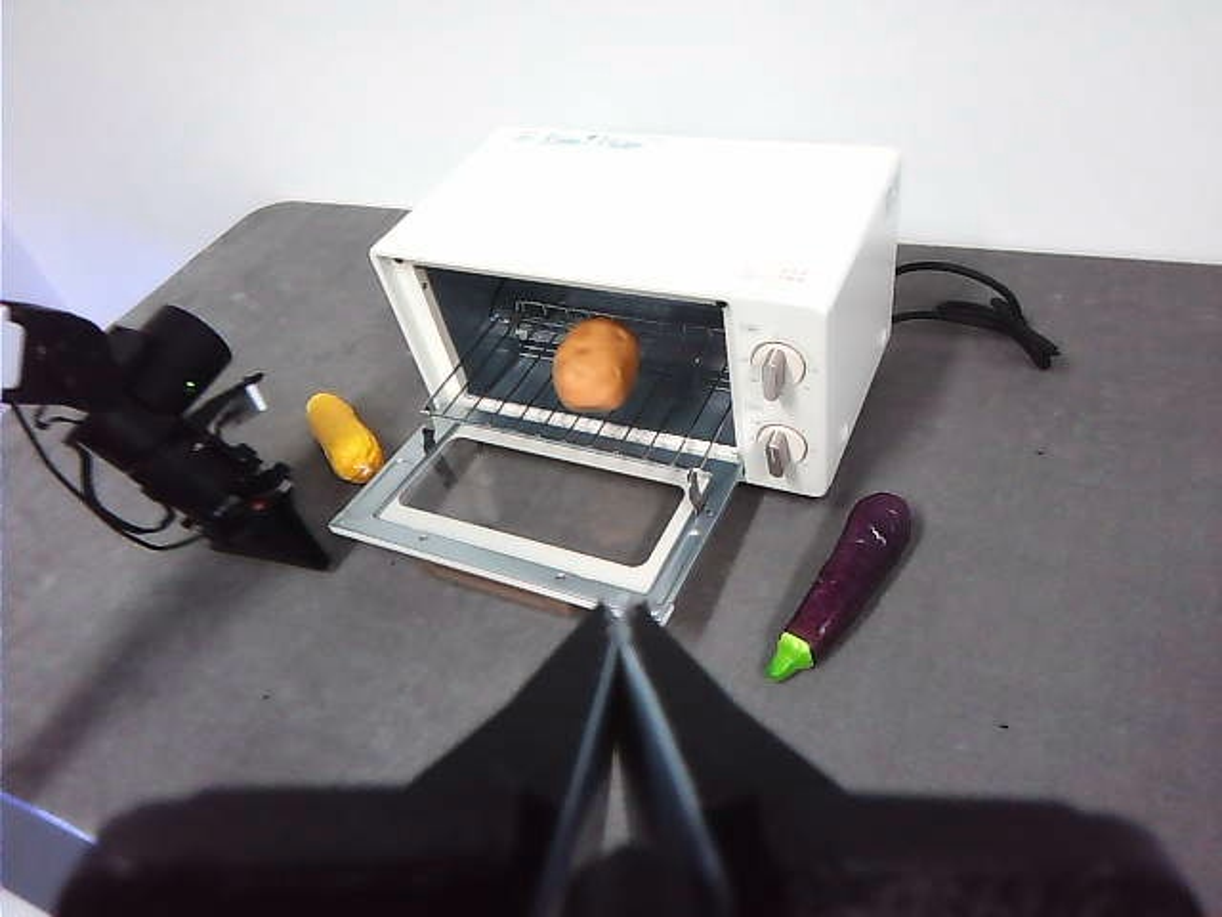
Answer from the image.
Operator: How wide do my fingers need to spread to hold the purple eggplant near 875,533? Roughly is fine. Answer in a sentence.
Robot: The width across the purple eggplant near 875,533 works out to 0.04 m.
